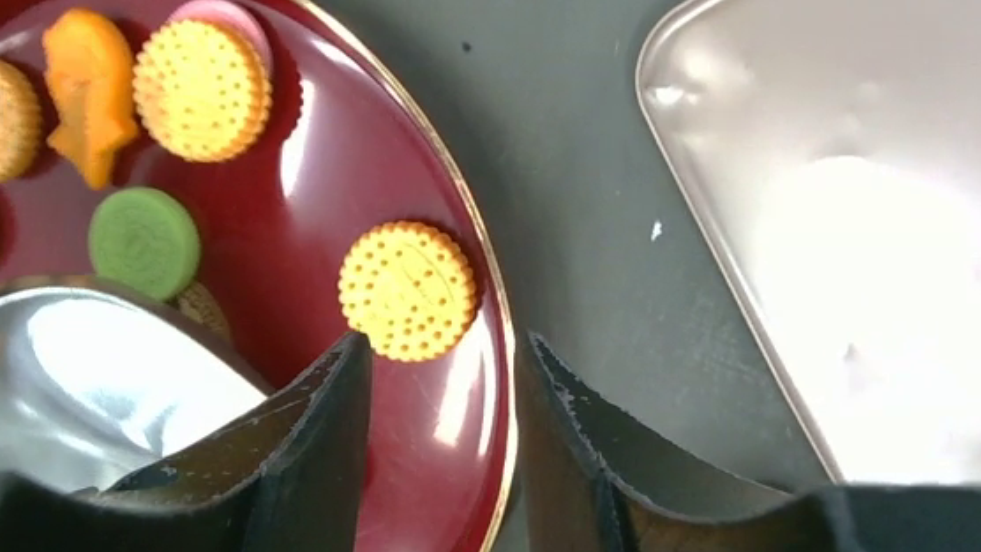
**Question:** If a push sent the metal scoop @ (67,380) sliding toward the orange cookie @ (406,286), which direction would it head from the camera's viewpoint, right or left?
**Answer:** right

**Question:** Suppose I flip the picture like a mirror. Where does the metal scoop @ (67,380) land relative to the orange cookie @ (406,286): right or left?
**Answer:** right

